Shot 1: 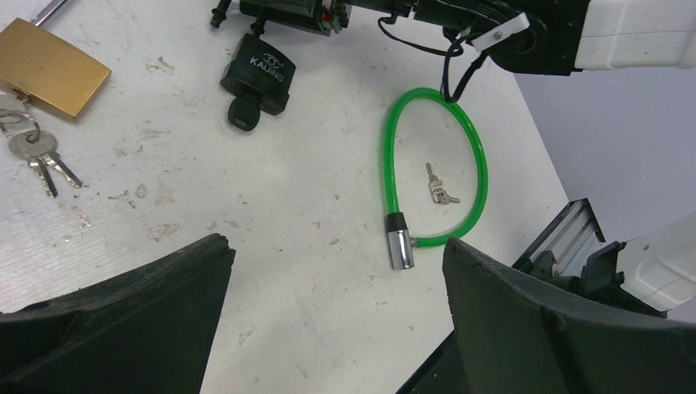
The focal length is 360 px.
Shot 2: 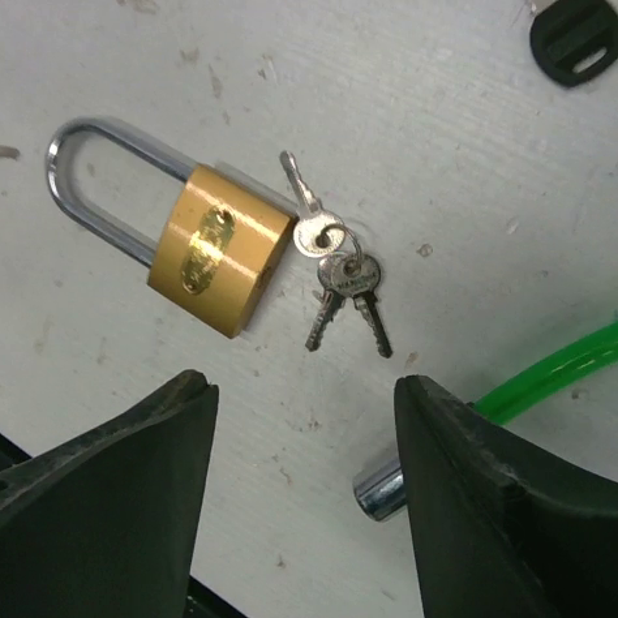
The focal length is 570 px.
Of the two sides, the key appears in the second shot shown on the right.
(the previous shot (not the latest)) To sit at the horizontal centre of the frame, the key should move right.
